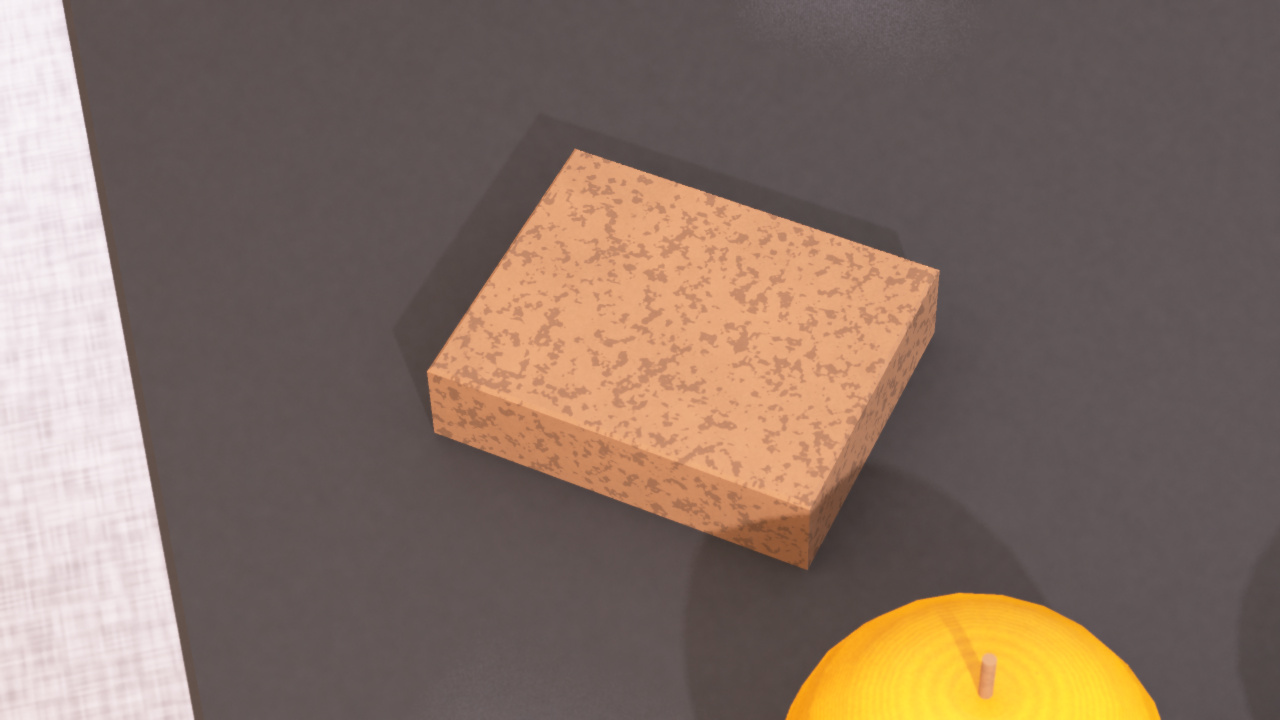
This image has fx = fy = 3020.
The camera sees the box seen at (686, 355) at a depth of 61.5 centimeters.
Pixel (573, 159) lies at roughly 65.0 centimeters from the camera.
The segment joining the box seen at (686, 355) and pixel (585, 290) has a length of 2.7 centimeters.
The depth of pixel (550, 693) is 59.0 centimeters.
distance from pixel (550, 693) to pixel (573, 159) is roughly 12.4 centimeters
